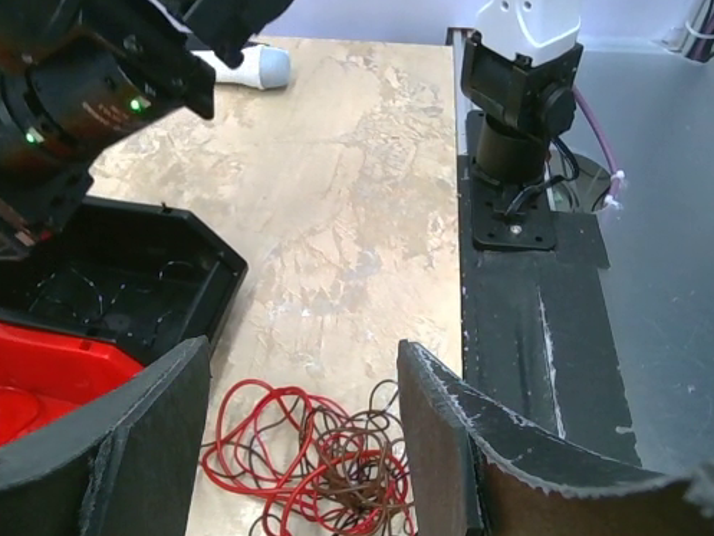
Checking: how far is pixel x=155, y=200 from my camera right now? approx. 0.530 metres
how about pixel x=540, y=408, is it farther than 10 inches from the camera yes
